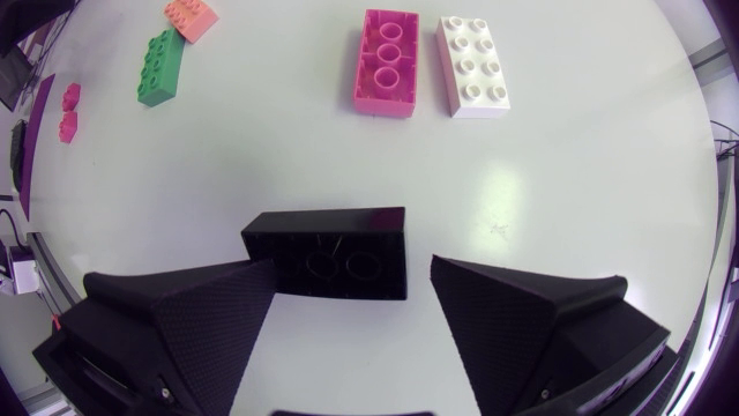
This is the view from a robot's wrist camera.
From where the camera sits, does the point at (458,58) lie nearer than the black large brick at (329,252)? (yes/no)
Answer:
no
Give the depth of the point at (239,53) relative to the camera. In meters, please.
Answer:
about 0.157 m
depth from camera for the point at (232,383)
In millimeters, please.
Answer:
about 63 mm
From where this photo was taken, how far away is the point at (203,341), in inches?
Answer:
about 2.1 in
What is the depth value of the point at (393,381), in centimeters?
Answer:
about 13.9 cm
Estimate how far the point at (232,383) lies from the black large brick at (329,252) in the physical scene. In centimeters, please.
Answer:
about 5.9 cm
